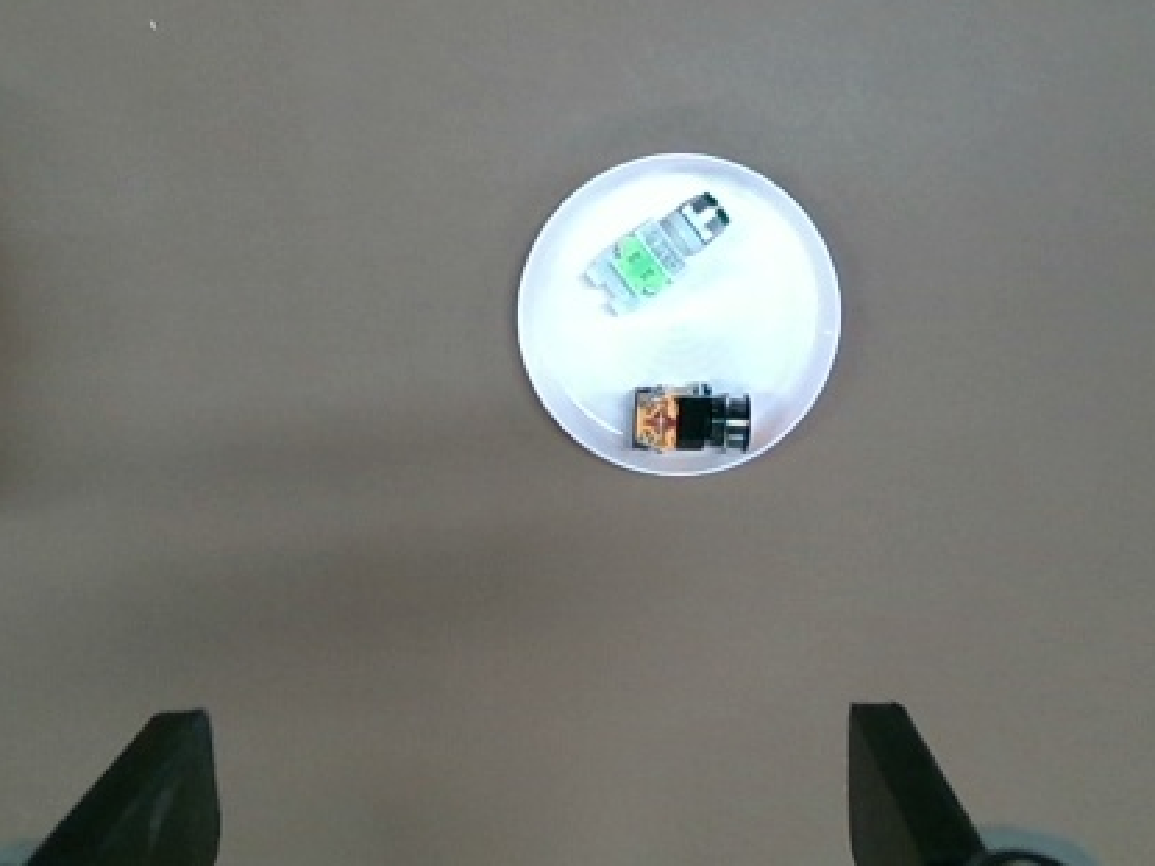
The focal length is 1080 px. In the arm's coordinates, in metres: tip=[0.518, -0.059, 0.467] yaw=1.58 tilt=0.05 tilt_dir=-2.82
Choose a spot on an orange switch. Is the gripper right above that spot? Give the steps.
Orange switch: pixel (680, 416)
Where the gripper would land: (587, 380)
Gap right in the picture ≈ 0.053 m
Gap up in the picture ≈ -0.017 m
Picture right, in the arm's axes = (cos(yaw), sin(yaw)) = (cos(1.58), sin(1.58)) = (-0.009, 1.000)
Picture up, in the arm's axes = (-sin(yaw), cos(yaw)) = (-1.000, -0.009)
Move = gap right × picture right + gap up × picture up = 0.053 × (-0.009, 1.000) + (-0.017) × (-1.000, -0.009) = (0.017, 0.053) m
Goal = tip + move = (0.518, -0.059) + (0.017, 0.053) = (0.535, -0.006) m
Distance to move = √(0.017² + 0.053²) = 0.056 m
Lined up (within 0.02 m)? 0.056 ≥ 0.02, so no
